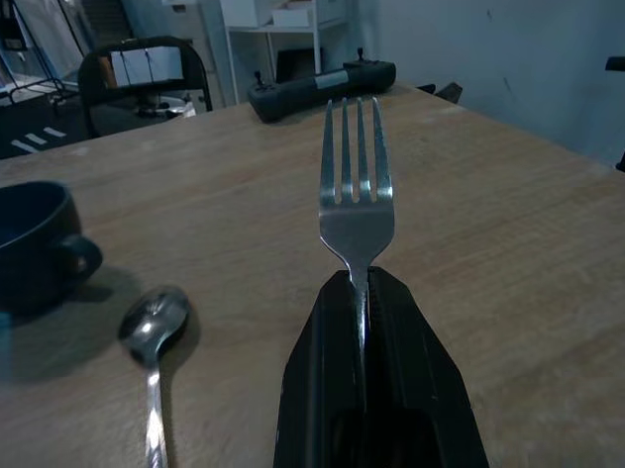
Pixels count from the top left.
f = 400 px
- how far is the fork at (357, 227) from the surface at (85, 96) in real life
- 131 centimetres
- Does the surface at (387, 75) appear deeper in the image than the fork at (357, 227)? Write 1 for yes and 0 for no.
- 1
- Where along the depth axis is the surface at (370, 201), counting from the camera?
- 13 centimetres
